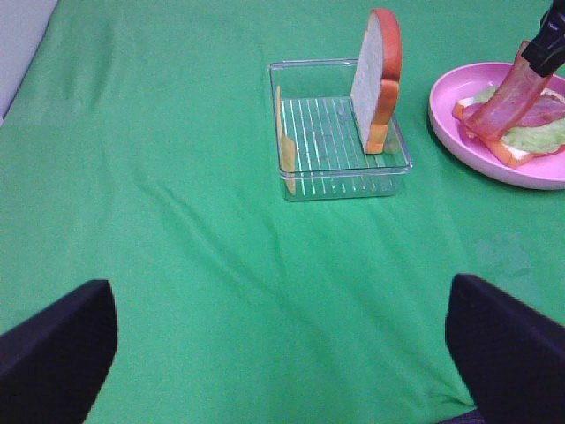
How far the fingers are from the bread slice at pixel (375, 88)?
1) 37 cm
2) 10 cm
3) 16 cm
4) 24 cm
-> 1)
Under 100 cm from my fingertips to the bacon at pixel (523, 86)?
1) No
2) Yes
-> 2)
